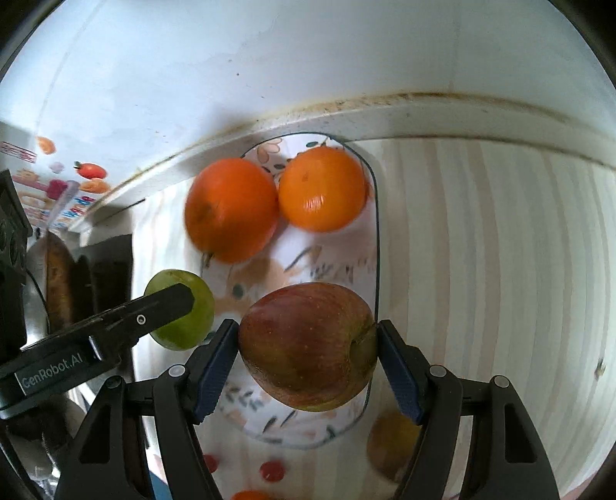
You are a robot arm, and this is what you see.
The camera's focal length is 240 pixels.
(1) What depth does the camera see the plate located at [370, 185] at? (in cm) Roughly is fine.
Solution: 17 cm
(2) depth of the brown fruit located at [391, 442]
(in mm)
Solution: 116 mm
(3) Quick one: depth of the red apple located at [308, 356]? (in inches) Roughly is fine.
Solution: 3 in
